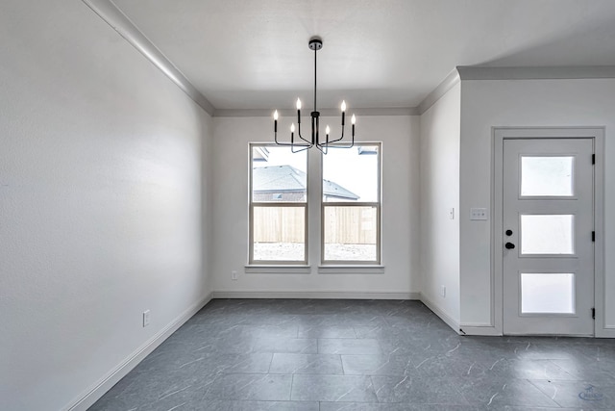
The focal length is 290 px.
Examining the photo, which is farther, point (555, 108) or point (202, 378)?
point (555, 108)

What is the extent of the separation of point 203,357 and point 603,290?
12.6 ft

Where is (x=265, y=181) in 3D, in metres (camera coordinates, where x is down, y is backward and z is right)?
(-0.35, -4.27, -0.61)

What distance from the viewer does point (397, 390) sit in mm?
2053

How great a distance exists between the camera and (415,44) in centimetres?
251

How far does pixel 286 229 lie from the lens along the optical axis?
4227 mm

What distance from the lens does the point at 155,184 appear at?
2.63 m

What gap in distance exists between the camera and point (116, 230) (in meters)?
2.10

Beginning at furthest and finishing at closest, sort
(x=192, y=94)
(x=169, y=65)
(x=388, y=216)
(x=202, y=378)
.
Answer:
(x=388, y=216) → (x=192, y=94) → (x=169, y=65) → (x=202, y=378)

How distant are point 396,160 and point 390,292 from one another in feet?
6.04

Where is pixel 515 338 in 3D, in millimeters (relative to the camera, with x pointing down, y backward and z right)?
(1305, -2883, 2047)

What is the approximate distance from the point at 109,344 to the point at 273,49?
8.62 feet

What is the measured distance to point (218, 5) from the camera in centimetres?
201

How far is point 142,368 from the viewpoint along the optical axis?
232 centimetres

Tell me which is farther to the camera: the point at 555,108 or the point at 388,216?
the point at 388,216

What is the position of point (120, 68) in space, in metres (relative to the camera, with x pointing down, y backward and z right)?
(-1.01, -2.17, -1.38)

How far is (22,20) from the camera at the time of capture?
144 centimetres

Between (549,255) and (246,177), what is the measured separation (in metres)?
3.61

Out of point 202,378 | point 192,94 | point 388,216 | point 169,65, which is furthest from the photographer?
point 388,216

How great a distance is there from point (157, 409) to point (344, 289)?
106 inches

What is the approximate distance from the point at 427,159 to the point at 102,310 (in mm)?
3741

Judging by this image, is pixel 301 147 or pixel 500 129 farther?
pixel 301 147

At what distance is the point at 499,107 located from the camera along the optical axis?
2953 mm
